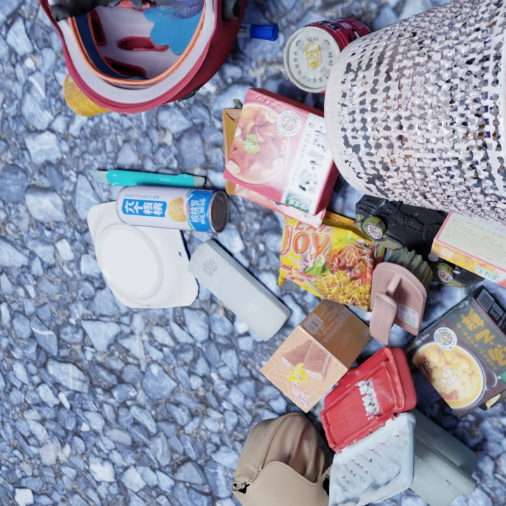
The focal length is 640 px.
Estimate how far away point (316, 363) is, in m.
0.745
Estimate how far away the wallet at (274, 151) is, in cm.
74.3
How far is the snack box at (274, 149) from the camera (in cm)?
69.7
